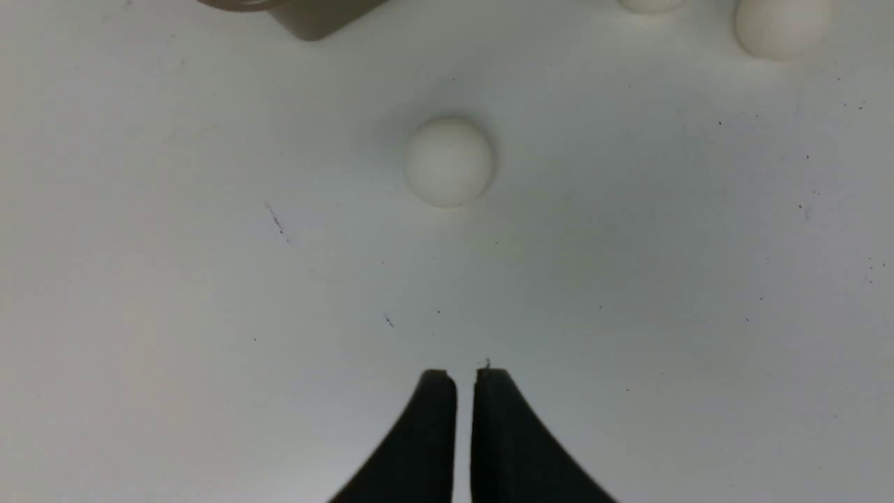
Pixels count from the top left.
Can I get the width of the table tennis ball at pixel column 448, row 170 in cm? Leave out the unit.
4.1
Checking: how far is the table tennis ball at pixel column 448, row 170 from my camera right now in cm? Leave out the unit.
28.7
